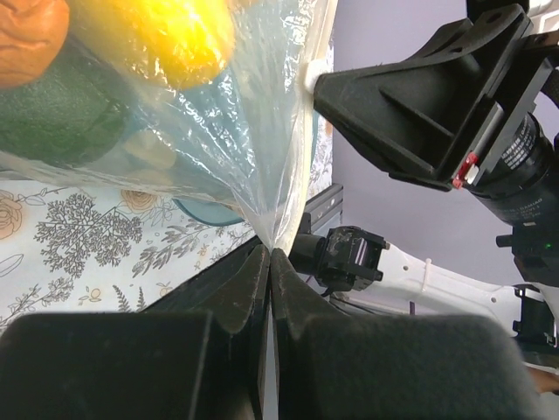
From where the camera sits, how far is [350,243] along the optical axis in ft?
1.527

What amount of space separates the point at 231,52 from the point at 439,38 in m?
0.134

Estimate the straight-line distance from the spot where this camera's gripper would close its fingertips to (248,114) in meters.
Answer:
0.070

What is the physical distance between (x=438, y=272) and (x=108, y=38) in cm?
45.6

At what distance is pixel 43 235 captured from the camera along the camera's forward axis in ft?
0.727

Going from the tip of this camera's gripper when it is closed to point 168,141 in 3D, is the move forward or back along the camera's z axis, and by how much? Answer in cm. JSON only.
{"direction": "forward", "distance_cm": 2.2}

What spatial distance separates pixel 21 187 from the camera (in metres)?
0.207

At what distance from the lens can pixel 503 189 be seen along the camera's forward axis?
8.68 inches

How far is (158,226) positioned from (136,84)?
173mm

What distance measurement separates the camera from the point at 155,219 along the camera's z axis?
1.003 ft

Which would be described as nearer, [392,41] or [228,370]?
[228,370]

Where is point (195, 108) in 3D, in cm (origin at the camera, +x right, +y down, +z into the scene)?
(-3.8, -5.1, 16.6)

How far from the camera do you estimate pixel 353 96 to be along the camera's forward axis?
6.66 inches

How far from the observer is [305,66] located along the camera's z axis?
16.6 centimetres

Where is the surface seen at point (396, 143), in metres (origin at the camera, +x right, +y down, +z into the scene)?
(0.066, -0.038, 0.183)

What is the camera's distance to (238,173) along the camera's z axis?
16.5 cm

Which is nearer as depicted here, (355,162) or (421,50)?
(421,50)

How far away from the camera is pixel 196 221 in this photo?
1.166 feet

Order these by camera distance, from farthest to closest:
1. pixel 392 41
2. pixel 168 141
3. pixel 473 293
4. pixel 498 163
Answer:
pixel 392 41 > pixel 473 293 > pixel 498 163 > pixel 168 141

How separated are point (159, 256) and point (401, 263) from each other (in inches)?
12.29

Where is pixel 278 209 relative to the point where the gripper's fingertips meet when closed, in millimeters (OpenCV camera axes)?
(4, -20, 6)

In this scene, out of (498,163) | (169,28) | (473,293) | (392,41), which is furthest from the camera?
(392,41)

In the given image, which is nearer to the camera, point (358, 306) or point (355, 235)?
point (355, 235)

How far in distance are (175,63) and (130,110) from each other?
3.2 cm

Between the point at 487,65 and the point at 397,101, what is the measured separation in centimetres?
5.5

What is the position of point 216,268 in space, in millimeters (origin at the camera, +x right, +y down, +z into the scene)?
(-66, 64, 401)

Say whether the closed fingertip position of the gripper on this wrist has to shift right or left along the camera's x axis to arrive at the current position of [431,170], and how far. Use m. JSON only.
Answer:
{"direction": "right", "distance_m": 0.084}
